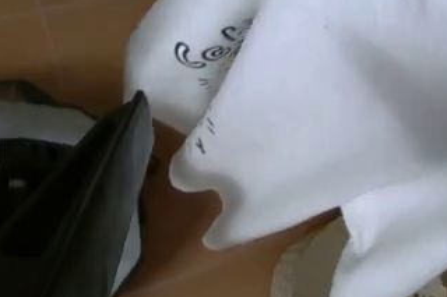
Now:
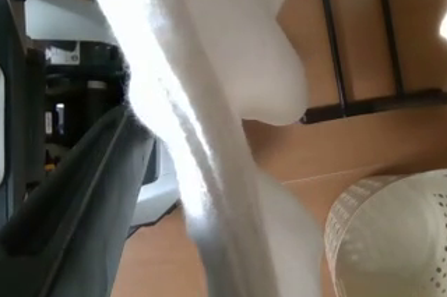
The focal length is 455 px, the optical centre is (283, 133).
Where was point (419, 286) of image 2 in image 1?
out of view
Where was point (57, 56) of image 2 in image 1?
out of view
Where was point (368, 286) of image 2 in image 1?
out of view
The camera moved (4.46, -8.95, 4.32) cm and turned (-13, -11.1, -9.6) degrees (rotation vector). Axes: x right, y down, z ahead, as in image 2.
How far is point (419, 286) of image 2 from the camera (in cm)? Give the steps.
Match in image 1: out of view, so can't triangulate
Estimated depth ≈ 117.1 cm
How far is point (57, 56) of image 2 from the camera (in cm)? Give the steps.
Match in image 1: out of view, so can't triangulate
Estimated depth ≈ 92.0 cm
